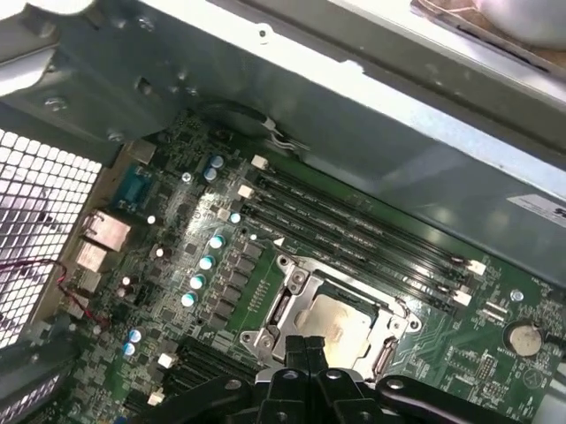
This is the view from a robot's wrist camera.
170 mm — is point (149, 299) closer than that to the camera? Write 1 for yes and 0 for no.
0
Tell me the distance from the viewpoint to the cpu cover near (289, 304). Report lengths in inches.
around 8.7 in
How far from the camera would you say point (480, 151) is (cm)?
around 8.2 cm
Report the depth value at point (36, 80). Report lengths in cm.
around 10.0 cm
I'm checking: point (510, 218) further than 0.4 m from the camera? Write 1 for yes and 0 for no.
0
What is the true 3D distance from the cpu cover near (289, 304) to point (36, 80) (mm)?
around 172 mm
